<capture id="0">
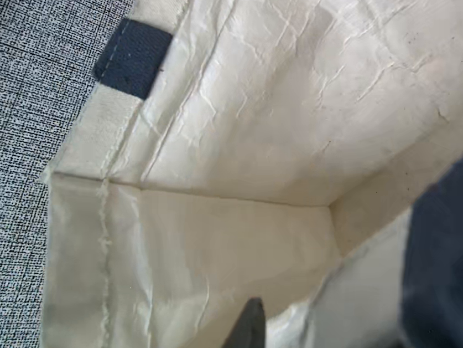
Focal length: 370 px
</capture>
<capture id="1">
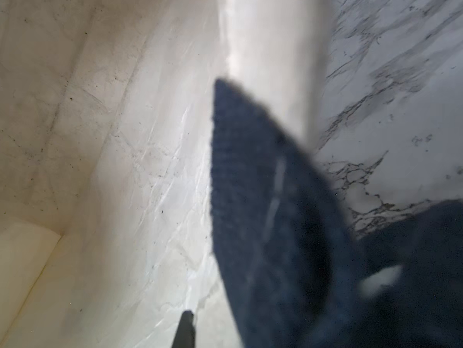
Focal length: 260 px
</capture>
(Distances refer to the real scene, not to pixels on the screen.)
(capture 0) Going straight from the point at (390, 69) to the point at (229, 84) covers 3.8 inches.
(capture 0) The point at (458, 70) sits 7.8 inches from the camera.
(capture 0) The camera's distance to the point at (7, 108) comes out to 22.2 inches.
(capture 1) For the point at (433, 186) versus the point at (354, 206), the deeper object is the point at (354, 206).
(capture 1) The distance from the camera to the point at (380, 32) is 9.3 inches.
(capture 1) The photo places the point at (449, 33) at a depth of 7.3 inches.
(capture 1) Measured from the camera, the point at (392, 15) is 9.2 inches away.
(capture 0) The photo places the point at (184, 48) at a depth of 6.6 inches.
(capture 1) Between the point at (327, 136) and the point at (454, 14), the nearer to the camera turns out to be the point at (454, 14).
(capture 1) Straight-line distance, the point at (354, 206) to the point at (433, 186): 1.7 inches.
